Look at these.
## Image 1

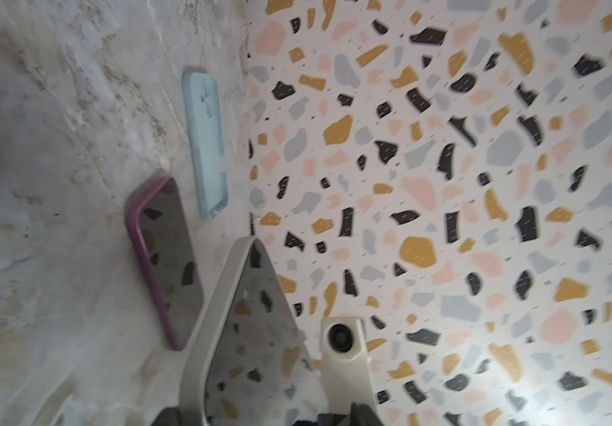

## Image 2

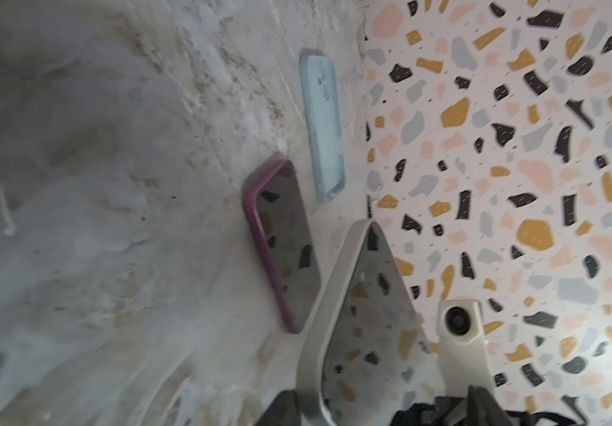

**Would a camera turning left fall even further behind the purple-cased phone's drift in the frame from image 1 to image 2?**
Yes.

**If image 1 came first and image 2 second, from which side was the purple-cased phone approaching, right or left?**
Left.

